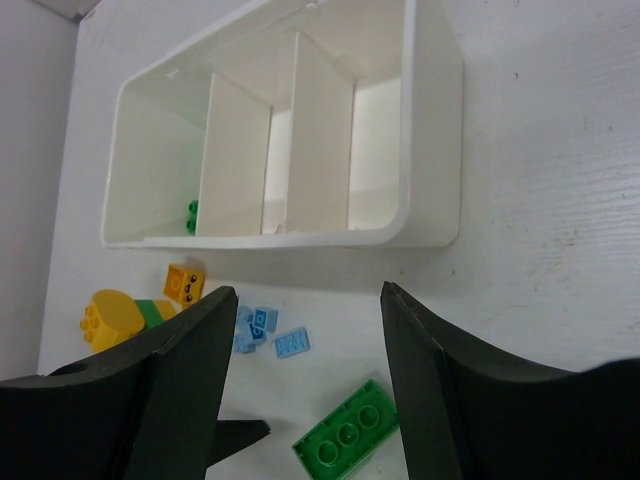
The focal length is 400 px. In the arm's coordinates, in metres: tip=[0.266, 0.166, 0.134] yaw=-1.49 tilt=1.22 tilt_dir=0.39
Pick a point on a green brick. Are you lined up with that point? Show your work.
Green brick: pixel (343, 440)
Going straight down, the gripper lands at: (434, 307)
Offset right in the picture ≈ -0.053 m
Offset up in the picture ≈ -0.077 m
Picture right, in the arm's axes = (cos(yaw), sin(yaw)) = (cos(-1.49), sin(-1.49)) = (0.081, -0.997)
Picture up, in the arm's axes = (-sin(yaw), cos(yaw)) = (0.997, 0.081)
Move = offset right × picture right + offset up × picture up = -0.053 × (0.081, -0.997) + (-0.077) × (0.997, 0.081) = (-0.081, 0.047) m
New position = tip + move = (0.266, 0.166) + (-0.081, 0.047) = (0.185, 0.213) m
Distance to move = √((-0.081)² + 0.047²) = 0.094 m
Lined up (within 0.02 m)? 0.094 ≥ 0.02, so no
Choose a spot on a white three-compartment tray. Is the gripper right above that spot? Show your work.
White three-compartment tray: pixel (305, 119)
Going straight down, the gripper lands at: (434, 307)
Offset right in the picture ≈ -0.044 m
Offset up in the picture ≈ 0.111 m
Picture right, in the arm's axes = (cos(yaw), sin(yaw)) = (cos(-1.49), sin(-1.49)) = (0.081, -0.997)
Picture up, in the arm's axes = (-sin(yaw), cos(yaw)) = (0.997, 0.081)
Move = offset right × picture right + offset up × picture up = -0.044 × (0.081, -0.997) + 0.111 × (0.997, 0.081) = (0.107, 0.053) m
New position = tip + move = (0.266, 0.166) + (0.107, 0.053) = (0.373, 0.219) m
Distance to move = √(0.107² + 0.053²) = 0.119 m
Lined up (within 0.02 m)? 0.119 ≥ 0.02, so no
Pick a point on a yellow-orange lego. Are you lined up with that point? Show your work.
Yellow-orange lego: pixel (185, 280)
Going straight down, the gripper lands at: (434, 307)
Offset right in the picture ≈ -0.226 m
Offset up in the picture ≈ 0.034 m
Picture right, in the arm's axes = (cos(yaw), sin(yaw)) = (cos(-1.49), sin(-1.49)) = (0.081, -0.997)
Picture up, in the arm's axes = (-sin(yaw), cos(yaw)) = (0.997, 0.081)
Move = offset right × picture right + offset up × picture up = -0.226 × (0.081, -0.997) + 0.034 × (0.997, 0.081) = (0.016, 0.228) m
New position = tip + move = (0.266, 0.166) + (0.016, 0.228) = (0.282, 0.394) m
Distance to move = √(0.016² + 0.228²) = 0.229 m
Lined up (within 0.02 m)? 0.229 ≥ 0.02, so no
